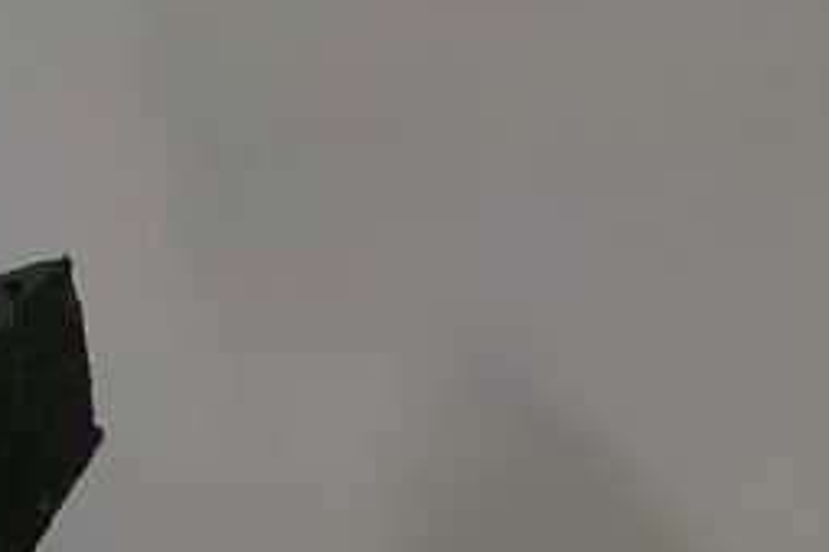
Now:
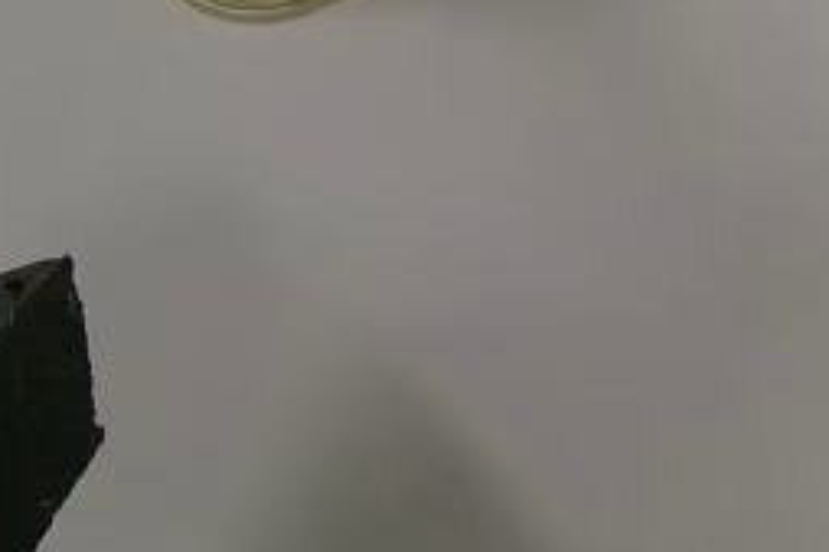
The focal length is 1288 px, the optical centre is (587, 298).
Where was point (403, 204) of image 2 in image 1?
[383, 161]
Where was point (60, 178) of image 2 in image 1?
[64, 115]
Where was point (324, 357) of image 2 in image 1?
[298, 311]
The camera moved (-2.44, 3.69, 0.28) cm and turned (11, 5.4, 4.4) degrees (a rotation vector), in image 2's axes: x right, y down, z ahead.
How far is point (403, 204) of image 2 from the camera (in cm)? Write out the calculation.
Match in image 1: (383, 161)
Lens distortion: small
With the camera's turn undone = (383, 161) rotated by (-11, -5.4, -4.4) degrees = (256, 430)
Parallax in y = 430 − 204 = 226 px
Pixels from centre = 430 − 298 = 132 px
Depth = (focal length × move down − pixels from centre × move ahead) ÷ parallax = (1288 × 3.69 − 132 × 0.28) ÷ 226 = (4752.72 − 36.96) ÷ 226 = 4715.76 ÷ 226 = 20.9 cm
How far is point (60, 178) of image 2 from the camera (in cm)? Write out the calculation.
Match in image 1: (64, 115)
Lens distortion: small
With the camera's turn undone = (64, 115) rotated by (-11, -5.4, -4.4) degrees = (-84, 408)
Parallax in y = 408 − 178 = 230 px
Pixels from centre = 408 − 298 = 110 px
Depth = (focal length × move down − pixels from centre × move ahead) ÷ parallax = (1288 × 3.69 − 110 × 0.28) ÷ 230 = (4752.72 − 30.8) ÷ 230 = 4721.92 ÷ 230 = 20.5 cm
